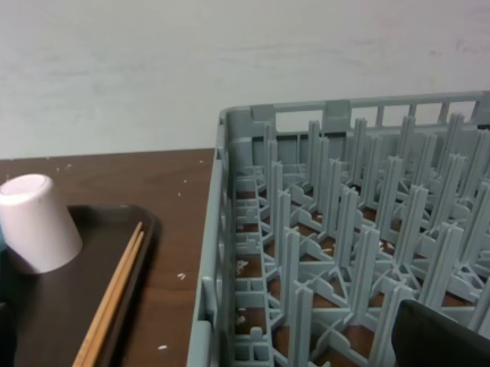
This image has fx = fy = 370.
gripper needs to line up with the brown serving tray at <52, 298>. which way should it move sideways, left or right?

Left

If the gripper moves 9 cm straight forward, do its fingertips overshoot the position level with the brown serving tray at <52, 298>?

No

